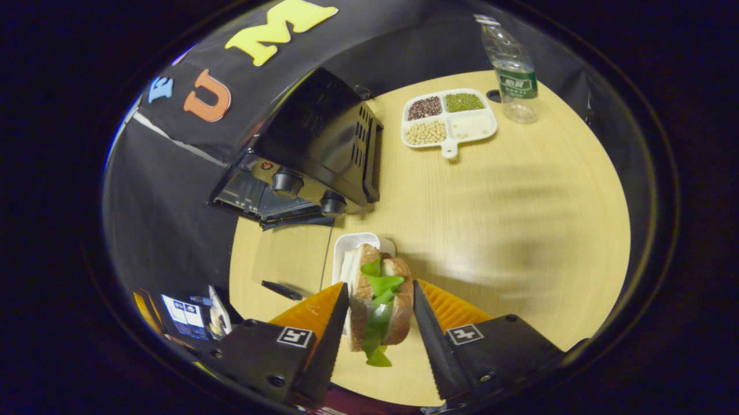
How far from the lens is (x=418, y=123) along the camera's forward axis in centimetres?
26.0

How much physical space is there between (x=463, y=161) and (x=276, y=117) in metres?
0.232

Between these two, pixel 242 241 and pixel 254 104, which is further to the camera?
pixel 242 241

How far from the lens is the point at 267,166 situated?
153 mm

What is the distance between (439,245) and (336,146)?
0.599 ft

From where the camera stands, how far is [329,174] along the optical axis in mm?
200

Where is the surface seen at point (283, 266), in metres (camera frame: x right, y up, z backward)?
(-0.208, -0.145, -0.383)

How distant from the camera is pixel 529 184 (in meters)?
0.158

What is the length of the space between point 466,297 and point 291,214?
1.102ft

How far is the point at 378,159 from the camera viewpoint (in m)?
0.300

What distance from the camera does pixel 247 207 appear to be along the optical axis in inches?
15.11

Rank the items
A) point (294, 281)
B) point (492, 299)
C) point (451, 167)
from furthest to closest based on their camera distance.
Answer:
point (294, 281), point (451, 167), point (492, 299)

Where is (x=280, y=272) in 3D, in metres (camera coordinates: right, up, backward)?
(-0.218, -0.165, -0.384)

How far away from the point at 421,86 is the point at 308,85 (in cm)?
26.9

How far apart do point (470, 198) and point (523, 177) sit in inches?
3.10

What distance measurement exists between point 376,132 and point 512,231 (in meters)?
0.285

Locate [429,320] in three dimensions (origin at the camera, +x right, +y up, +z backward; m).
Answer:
(0.033, -0.070, -0.085)

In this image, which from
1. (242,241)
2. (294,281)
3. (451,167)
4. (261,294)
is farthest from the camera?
(242,241)

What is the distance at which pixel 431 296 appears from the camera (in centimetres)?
11.0

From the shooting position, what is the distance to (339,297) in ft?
0.384

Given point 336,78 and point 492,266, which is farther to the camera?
point 336,78

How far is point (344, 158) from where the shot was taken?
0.223 meters

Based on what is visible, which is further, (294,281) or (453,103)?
(294,281)
